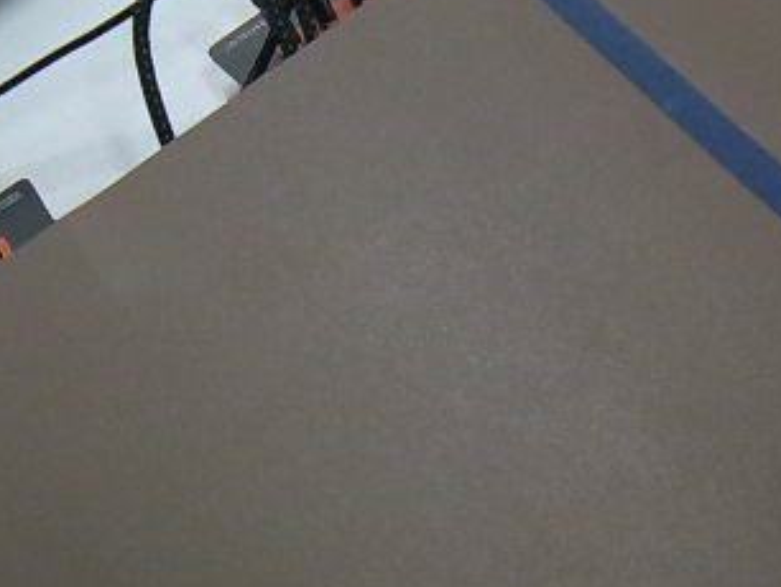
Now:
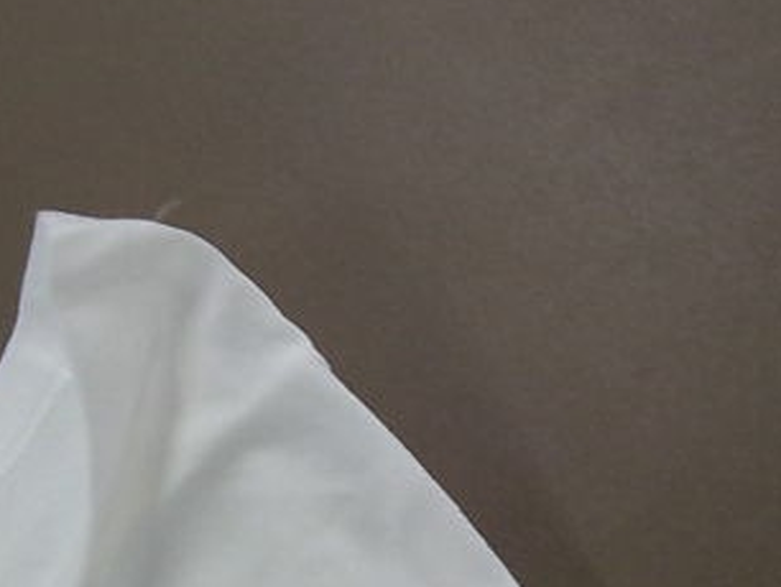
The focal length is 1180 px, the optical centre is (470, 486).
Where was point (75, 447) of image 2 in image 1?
out of view
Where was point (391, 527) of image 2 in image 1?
out of view
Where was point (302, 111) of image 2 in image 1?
out of view
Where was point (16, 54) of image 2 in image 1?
[140, 549]
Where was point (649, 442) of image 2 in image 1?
out of view
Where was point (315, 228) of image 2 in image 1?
out of view
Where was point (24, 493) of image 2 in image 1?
out of view
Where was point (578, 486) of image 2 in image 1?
out of view
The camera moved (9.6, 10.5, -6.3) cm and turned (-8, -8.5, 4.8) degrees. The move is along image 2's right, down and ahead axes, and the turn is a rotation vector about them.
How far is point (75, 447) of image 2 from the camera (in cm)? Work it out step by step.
Match in image 1: out of view, so can't triangulate
Depth by eye ≈ 29.2 cm
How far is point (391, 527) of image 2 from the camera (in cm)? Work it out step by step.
Match in image 1: out of view, so can't triangulate
Depth by eye ≈ 25.1 cm
